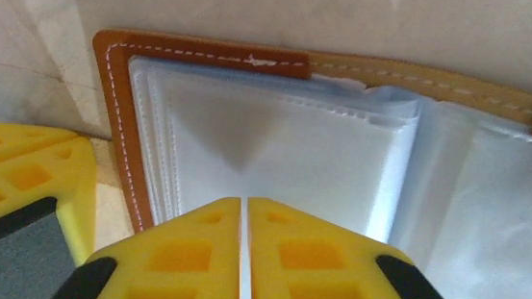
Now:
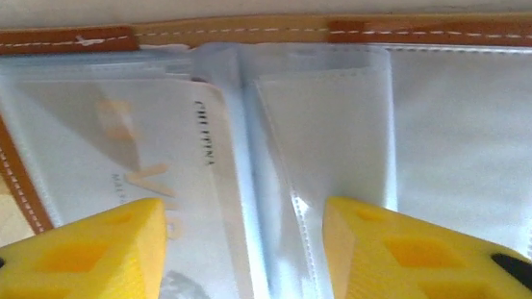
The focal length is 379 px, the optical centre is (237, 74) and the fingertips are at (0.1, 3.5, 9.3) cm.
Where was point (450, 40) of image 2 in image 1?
out of view
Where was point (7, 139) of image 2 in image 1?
[134, 137]
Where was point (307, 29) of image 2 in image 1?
[509, 105]
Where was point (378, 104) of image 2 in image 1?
out of view
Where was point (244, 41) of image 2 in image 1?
[429, 95]
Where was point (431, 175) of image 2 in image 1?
out of view
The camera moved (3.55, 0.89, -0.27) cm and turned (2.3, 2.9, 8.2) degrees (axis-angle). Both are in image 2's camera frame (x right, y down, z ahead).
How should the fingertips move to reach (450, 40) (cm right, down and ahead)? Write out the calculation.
In image 1: out of view, so can't triangulate
Estimated depth ≈ 7.7 cm
Right of the camera = (x - centre x) × depth / focal length = (450 - 237) × 7.7 / 379 = 4.3 cm
Down from the camera = (y - centre y) × depth / focal length = (40 - 74) × 7.7 / 379 = -0.7 cm
Offset = (right, down, depth) - fingertips = (4.3, -0.7, 7.7) - (0.1, 3.5, 9.3) = (4.2, -4.2, -1.6) cm
Between the fingers? no
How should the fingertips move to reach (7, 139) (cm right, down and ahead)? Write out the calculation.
In image 1: (134, 137)
Lens distortion: small
With the camera's turn undone = (134, 137) rotated by (-2.3, -2.9, -8.2) degrees = (124, 170)
Disparity in x = 124 - 7 = 117 px
Pixels from centre = 124 - 237 = -113 px
Depth = (focal length × move right - pixels from centre × move ahead) / disparity = (379 × 3.55 - (-113) × (-0.27)) / 117 = (1345.45 - 30.51) / 117 = 1314.94 / 117 = 11.2 cm
Right of the camera ≈ -6.9 cm
Down from the camera ≈ 2.0 cm
Offset = (right, down, depth) - fingertips = (-6.9, 2.0, 11.2) - (0.1, 3.5, 9.3) = (-7.0, -1.5, 1.9) cm
Between the fingers? no
